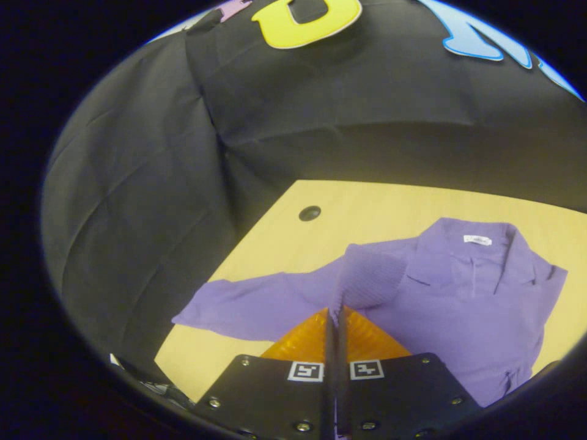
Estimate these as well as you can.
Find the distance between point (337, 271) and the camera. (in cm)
31.4 cm

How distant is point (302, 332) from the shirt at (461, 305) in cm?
22.7 cm

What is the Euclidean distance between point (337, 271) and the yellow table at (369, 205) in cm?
20.4 cm

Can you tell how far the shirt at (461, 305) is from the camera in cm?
16.4 cm

